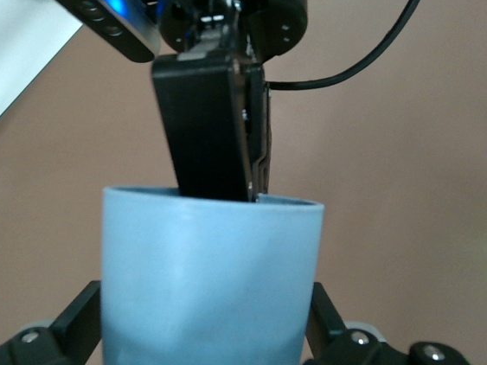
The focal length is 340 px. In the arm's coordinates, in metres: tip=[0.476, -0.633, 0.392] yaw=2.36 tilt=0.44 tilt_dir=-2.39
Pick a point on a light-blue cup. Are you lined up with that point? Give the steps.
Light-blue cup: at (208, 278)
Spot straight below the gripper: (205, 301)
Offset right in the picture ≈ 0.004 m
Offset up in the picture ≈ 0.007 m
Picture right, in the arm's axes = (cos(yaw), sin(yaw)) = (cos(2.36), sin(2.36)) = (-0.710, 0.704)
Picture up, in the arm's axes = (-sin(yaw), cos(yaw)) = (-0.704, -0.710)
Move = offset right * picture right + offset up * picture up = 0.004 * (-0.710, 0.704) + 0.007 * (-0.704, -0.710) = (-0.008, -0.002) m
Target = tip + move = (0.476, -0.633) + (-0.008, -0.002) = (0.468, -0.635) m
Distance to move = sqrt((-0.008)^2 + (-0.002)^2) = 0.008 m
Lined up (within 0.02 m)? 0.008 < 0.02, so yes
